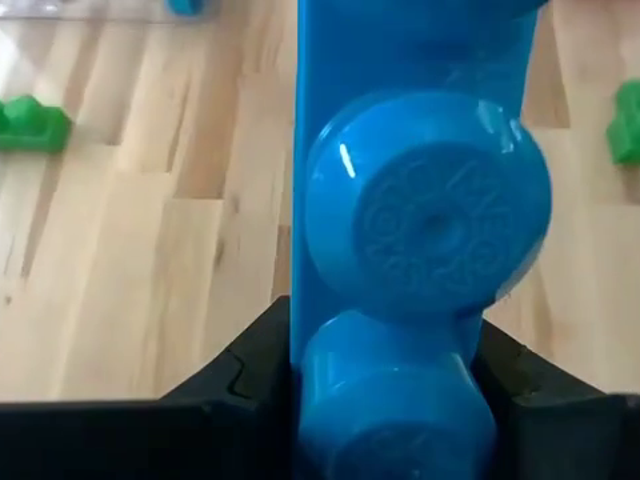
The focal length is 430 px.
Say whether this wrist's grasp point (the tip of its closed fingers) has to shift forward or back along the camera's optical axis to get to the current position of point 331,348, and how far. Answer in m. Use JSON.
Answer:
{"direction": "back", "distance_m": 0.042}

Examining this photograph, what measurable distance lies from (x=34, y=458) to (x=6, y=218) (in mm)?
366

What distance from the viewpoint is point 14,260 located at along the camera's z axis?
31.6cm

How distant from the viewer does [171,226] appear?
12.58 inches

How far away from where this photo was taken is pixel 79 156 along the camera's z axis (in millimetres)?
344

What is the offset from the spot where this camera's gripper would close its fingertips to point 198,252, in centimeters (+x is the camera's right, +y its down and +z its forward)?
(-9.8, -1.1, 20.2)

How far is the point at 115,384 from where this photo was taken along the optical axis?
28.2 cm

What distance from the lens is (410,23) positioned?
0.06 meters

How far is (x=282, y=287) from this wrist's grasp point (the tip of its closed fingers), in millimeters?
194

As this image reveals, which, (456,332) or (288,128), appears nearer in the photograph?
(456,332)

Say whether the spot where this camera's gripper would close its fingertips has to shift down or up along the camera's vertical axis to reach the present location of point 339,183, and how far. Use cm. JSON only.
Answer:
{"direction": "up", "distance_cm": 2.8}

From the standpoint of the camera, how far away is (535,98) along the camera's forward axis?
0.34 m

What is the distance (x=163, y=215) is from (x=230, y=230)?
0.05m

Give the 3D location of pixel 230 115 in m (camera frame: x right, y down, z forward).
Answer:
(-0.073, -0.101, 0.352)

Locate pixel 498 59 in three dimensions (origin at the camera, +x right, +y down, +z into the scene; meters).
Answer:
(0.026, -0.027, 0.064)

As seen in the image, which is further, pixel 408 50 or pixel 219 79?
pixel 219 79

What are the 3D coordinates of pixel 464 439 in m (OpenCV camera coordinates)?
(0.021, 0.028, 0.061)

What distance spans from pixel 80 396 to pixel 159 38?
30.1 centimetres

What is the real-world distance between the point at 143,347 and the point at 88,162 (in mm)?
158

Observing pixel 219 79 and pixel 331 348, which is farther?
pixel 219 79

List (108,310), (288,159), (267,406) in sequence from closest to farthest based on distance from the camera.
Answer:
1. (267,406)
2. (108,310)
3. (288,159)

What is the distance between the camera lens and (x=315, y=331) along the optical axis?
74 millimetres

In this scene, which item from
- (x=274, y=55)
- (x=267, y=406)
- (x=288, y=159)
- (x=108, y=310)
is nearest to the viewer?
(x=267, y=406)

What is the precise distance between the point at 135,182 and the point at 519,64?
0.32 meters

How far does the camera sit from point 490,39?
0.205 feet

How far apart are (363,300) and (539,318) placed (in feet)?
0.87

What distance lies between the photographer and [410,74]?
0.06m
